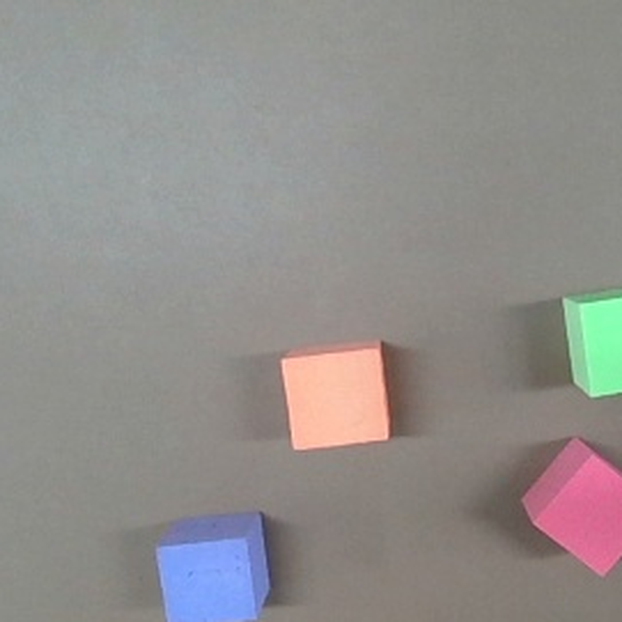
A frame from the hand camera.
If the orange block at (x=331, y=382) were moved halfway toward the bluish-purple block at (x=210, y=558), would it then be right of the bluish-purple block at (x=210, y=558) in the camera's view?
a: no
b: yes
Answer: b
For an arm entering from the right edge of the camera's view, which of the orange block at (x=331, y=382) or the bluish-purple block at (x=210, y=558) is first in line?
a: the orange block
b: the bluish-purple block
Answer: a
